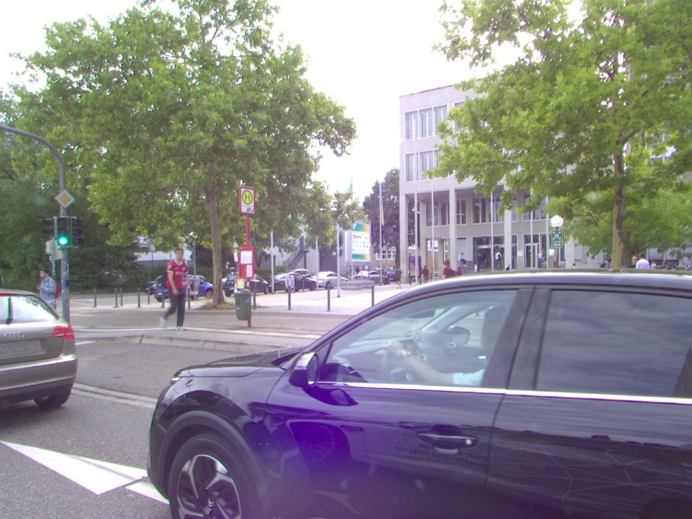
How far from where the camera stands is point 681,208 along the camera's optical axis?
2040 centimetres

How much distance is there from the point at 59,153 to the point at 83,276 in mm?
28237

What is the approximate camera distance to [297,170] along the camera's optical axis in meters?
18.4

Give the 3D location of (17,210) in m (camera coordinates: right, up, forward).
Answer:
(-26.00, 3.73, 39.75)

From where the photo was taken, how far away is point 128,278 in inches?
1652

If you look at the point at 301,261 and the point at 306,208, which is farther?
the point at 301,261

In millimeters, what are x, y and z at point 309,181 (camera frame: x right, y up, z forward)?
(-1386, 2867, 19317)

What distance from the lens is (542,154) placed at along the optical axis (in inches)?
378

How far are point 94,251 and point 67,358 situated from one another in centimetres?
3960

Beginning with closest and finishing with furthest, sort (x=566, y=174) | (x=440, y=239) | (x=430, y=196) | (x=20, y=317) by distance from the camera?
(x=20, y=317), (x=566, y=174), (x=430, y=196), (x=440, y=239)

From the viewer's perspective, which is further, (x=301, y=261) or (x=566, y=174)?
(x=301, y=261)

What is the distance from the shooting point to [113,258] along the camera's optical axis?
41031 millimetres

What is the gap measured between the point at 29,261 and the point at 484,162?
1516 inches

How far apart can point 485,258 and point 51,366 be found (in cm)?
5256

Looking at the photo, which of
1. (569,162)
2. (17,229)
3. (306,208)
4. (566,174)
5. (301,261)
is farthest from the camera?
(301,261)

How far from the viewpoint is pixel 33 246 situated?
3801cm

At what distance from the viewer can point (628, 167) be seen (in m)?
13.2

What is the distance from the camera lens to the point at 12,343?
5.13 metres

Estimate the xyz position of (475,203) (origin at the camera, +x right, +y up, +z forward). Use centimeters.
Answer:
(1596, 664, 6166)

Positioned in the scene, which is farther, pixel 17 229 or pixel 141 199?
pixel 17 229

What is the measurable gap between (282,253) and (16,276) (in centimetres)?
2989

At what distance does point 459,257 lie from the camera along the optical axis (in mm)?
55729

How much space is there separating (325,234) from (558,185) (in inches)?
373
